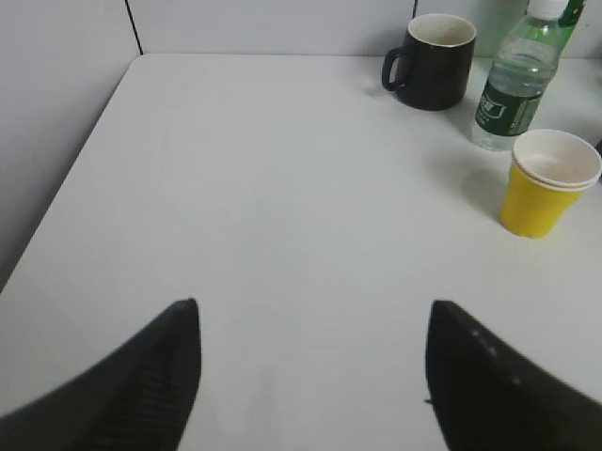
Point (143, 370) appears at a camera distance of 85 mm.
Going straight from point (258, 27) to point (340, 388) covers 504 mm.
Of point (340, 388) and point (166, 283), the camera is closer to point (340, 388).
